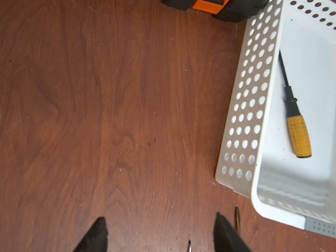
### Teleop check — nudging the hand 20 centimeters forward, would it still be short of the bin @ column 250, row 92?
nope

### Which way, and how far, should the hand shift sideways to be centered on the bin @ column 250, row 92? Reply in plain English.
Looks like 10.6 centimeters right.

